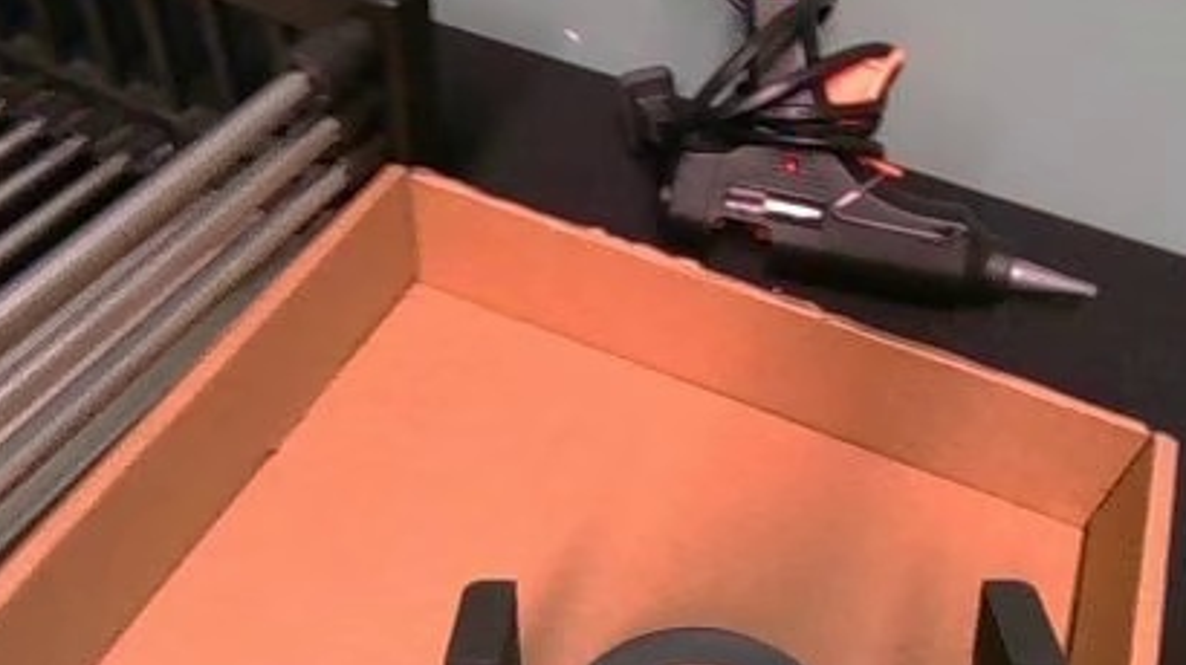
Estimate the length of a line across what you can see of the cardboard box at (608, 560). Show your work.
Actual size ≈ 22.2 cm
Edges: (10, 560), (1164, 560)
Size in the image = 1164 - 10 = 1154 px
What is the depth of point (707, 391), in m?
0.302
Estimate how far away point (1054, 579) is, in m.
0.272
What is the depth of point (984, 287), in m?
0.326
